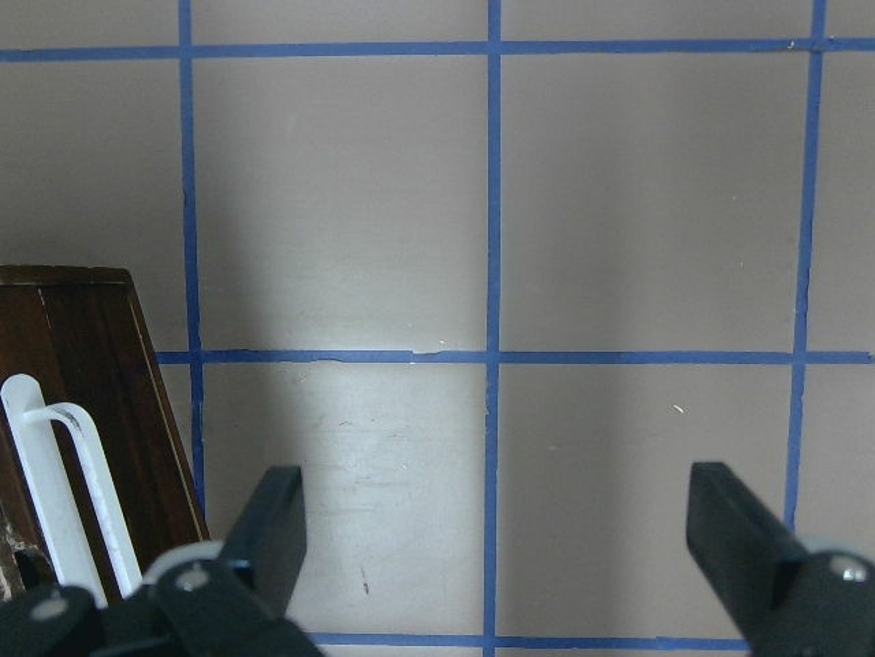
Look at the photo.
<question>Determine if the end effector, advanced 90 millimetres along its pointing direction, would still be short of the long white bar handle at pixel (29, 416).</question>
<answer>Yes.</answer>
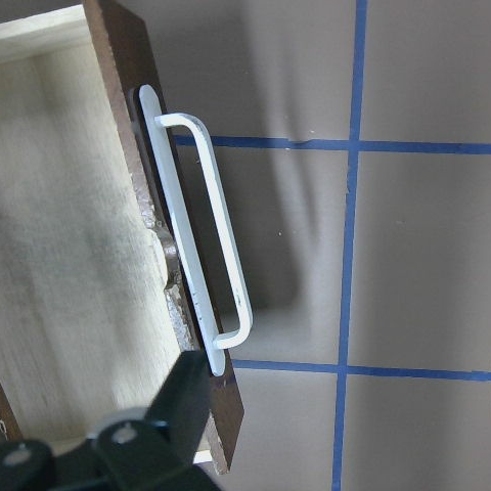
<question>Determine if the end effector, advanced 300 millimetres along its pointing direction, would still be short of the long white bar handle at pixel (159, 122).</question>
<answer>No.</answer>
